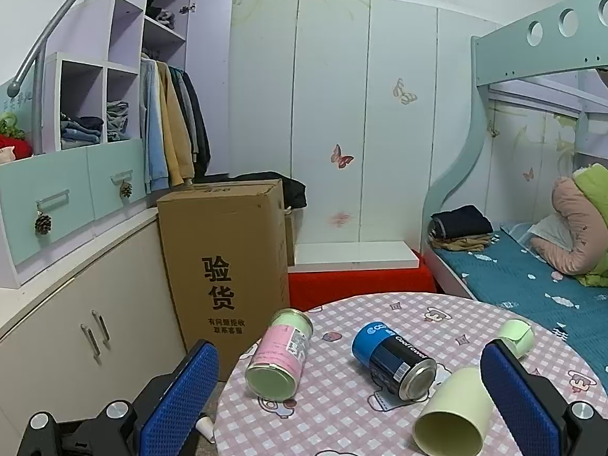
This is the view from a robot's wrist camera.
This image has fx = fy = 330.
If the camera panned left, would the pale yellow cup @ <452, 425>'s distance from the centre of the view grow? Return JSON.
=> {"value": "yes"}
If I want to set a napkin beside the pink can @ <274, 371> on the side away from the pale yellow cup @ <452, 425>, which side of the pink can @ <274, 371> is that in the image, right or left? Return JSON.
=> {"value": "left"}
